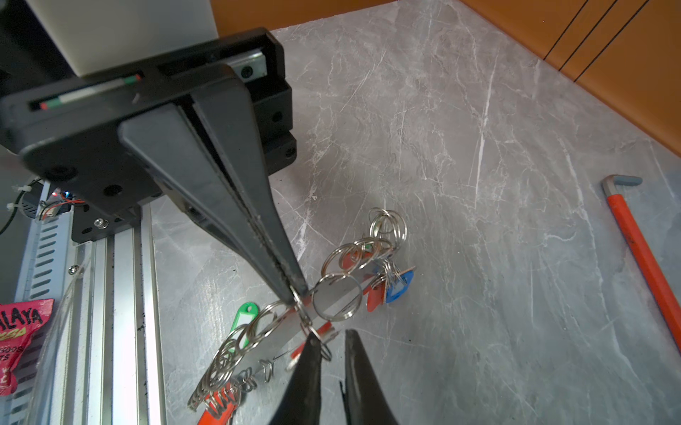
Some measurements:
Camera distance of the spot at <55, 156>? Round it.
Around 8 cm.
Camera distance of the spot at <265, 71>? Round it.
Around 12 cm.
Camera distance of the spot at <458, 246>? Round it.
Around 28 cm.
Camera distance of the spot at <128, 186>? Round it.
Around 11 cm.
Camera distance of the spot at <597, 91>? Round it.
Around 43 cm.
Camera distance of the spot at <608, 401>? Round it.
Around 21 cm.
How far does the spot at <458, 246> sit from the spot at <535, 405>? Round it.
Around 14 cm.
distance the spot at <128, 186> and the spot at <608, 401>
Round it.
Around 39 cm.
